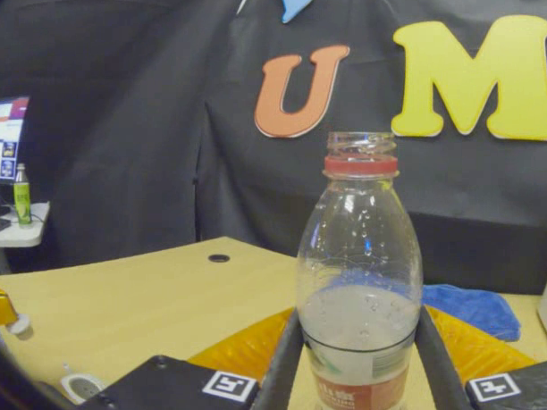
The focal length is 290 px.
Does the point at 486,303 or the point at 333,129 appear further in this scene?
the point at 333,129

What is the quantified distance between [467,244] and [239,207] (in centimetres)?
61.1

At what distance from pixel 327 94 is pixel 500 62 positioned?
0.446 m

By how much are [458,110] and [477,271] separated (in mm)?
403

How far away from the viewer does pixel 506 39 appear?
38.7 centimetres

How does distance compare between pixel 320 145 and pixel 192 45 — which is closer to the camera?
pixel 320 145

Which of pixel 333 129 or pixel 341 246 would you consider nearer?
pixel 341 246

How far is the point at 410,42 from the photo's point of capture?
22.03 inches

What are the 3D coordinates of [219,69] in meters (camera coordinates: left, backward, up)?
(0.220, -0.929, 0.527)

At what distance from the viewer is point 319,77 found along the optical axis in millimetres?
735

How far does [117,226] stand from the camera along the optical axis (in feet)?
3.480

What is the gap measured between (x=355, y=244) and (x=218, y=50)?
42.35 inches

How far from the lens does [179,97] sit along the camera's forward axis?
97.7 centimetres

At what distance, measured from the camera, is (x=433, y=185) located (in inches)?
21.80

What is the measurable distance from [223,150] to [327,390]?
0.823 meters

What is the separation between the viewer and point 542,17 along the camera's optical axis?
301 millimetres

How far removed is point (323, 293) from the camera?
119 mm

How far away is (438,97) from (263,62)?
55.8cm

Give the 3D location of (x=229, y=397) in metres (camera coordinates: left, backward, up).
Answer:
(0.018, -0.068, -0.063)

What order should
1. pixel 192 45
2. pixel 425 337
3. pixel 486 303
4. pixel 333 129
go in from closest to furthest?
pixel 425 337
pixel 486 303
pixel 333 129
pixel 192 45

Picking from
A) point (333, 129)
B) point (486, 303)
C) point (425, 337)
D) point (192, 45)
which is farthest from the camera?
point (192, 45)

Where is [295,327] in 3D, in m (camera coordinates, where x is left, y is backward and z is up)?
(-0.007, -0.130, -0.066)

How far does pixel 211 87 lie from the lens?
93.3 cm
